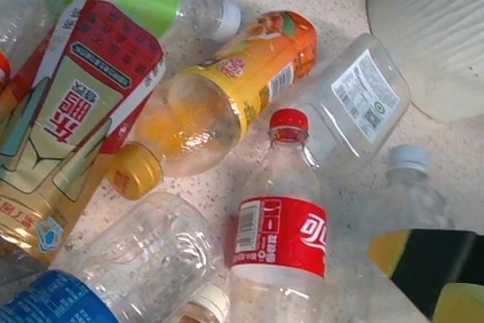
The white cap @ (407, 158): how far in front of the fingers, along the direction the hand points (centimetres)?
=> 35 centimetres
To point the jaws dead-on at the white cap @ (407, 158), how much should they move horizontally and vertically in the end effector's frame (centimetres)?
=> Right: 21 centimetres and down: 16 centimetres
